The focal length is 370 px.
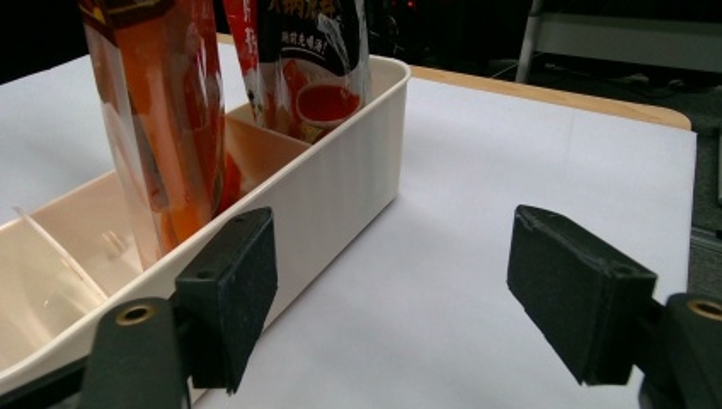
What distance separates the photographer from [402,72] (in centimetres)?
22.0

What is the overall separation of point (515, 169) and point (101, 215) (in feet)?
0.943

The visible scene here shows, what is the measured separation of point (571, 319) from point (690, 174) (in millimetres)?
280

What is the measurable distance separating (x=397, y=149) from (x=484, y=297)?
0.101 m

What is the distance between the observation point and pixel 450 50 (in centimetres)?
184.4

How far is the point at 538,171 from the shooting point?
28.1 centimetres

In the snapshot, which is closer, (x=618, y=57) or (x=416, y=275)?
(x=416, y=275)

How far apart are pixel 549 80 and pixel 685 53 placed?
0.581 m

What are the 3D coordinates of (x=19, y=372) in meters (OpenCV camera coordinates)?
(-0.072, 0.035, 0.078)

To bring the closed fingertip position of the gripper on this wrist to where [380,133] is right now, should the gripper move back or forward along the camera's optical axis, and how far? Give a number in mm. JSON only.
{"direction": "forward", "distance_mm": 93}

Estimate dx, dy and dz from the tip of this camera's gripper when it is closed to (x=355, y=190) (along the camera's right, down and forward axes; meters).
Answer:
(-0.012, -0.015, 0.093)

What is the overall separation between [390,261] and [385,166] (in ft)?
0.191

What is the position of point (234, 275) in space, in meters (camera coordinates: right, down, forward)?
(-0.023, 0.013, 0.068)

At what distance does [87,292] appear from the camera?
0.707 ft

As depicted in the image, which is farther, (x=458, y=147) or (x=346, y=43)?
(x=458, y=147)

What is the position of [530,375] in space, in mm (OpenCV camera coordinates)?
(79, 79, 171)

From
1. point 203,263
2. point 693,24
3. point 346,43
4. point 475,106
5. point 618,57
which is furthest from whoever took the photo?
point 618,57

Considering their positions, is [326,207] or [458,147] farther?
[458,147]

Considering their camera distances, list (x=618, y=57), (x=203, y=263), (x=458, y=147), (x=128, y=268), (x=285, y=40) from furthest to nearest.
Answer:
(x=618, y=57)
(x=458, y=147)
(x=128, y=268)
(x=285, y=40)
(x=203, y=263)

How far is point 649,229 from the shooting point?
0.761ft

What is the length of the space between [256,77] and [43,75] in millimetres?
469

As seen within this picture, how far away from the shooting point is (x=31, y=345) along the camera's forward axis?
19.9 centimetres

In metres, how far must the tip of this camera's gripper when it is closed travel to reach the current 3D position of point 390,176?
0.131

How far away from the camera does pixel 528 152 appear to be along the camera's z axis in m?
0.300

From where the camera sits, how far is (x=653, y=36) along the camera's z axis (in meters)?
1.287

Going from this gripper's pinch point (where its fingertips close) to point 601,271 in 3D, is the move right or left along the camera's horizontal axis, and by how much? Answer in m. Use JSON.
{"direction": "right", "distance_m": 0.036}

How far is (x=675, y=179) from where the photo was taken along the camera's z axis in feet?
0.871
